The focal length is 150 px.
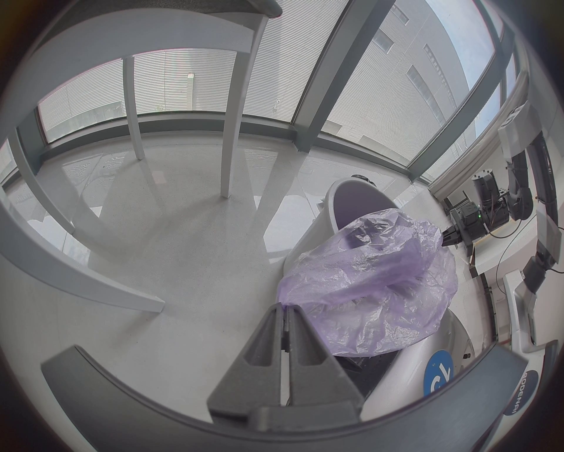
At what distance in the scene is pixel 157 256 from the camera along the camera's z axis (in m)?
0.277

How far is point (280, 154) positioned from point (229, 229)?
425 millimetres

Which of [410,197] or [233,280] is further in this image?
[410,197]

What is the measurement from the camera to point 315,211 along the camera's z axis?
0.514 meters

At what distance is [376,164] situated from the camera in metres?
1.001

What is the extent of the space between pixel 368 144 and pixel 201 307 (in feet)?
4.167

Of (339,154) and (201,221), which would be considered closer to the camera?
(201,221)

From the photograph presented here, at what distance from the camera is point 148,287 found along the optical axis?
241mm

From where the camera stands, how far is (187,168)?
423mm

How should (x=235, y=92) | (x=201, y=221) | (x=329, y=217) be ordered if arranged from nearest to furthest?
(x=329, y=217), (x=235, y=92), (x=201, y=221)

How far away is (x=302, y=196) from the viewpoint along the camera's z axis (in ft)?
1.726

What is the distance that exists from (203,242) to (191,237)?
0.032 m

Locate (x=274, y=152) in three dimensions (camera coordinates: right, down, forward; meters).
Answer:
(-0.035, -0.315, 0.612)

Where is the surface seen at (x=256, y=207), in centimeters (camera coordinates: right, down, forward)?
(-7.6, -5.4, 43.6)

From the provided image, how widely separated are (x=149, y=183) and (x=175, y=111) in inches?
15.26

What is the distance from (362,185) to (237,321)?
0.364 meters

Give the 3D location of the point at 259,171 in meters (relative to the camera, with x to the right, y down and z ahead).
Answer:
(-0.083, -0.193, 0.519)

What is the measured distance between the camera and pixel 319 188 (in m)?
0.585

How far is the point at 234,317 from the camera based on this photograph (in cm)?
27.8

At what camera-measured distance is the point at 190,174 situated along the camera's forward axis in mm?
416

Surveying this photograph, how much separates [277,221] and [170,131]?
1.947 feet

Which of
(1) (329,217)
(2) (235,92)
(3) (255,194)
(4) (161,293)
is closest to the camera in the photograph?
(1) (329,217)

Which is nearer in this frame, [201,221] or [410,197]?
[201,221]
